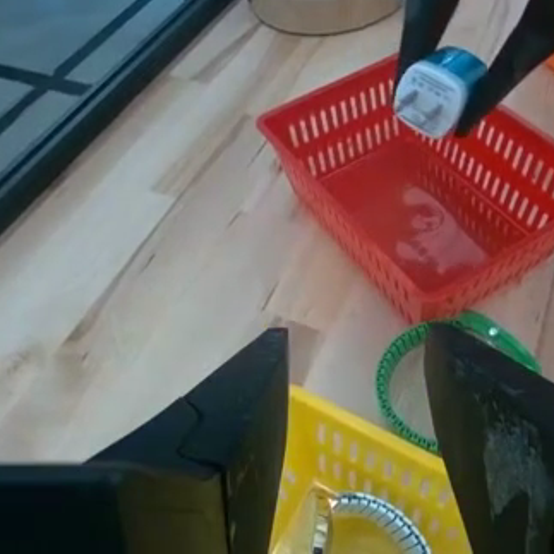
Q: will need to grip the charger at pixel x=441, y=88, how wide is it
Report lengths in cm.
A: 3.0 cm.
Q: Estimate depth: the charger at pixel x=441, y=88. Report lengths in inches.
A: 9.4 in.
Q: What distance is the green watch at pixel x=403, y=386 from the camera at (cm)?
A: 26.3 cm.
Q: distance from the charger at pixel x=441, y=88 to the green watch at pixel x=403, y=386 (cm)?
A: 13.7 cm.
